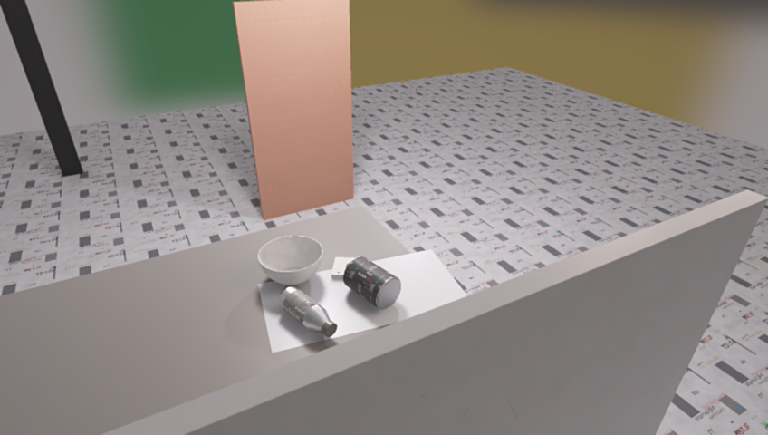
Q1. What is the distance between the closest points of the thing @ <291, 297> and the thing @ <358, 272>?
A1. about 8.5 cm

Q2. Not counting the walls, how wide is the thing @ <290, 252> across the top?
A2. about 13.8 cm

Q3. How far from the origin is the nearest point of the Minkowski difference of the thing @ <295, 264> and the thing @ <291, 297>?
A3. about 2.6 cm

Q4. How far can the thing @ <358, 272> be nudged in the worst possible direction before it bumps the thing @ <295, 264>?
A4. about 6.0 cm

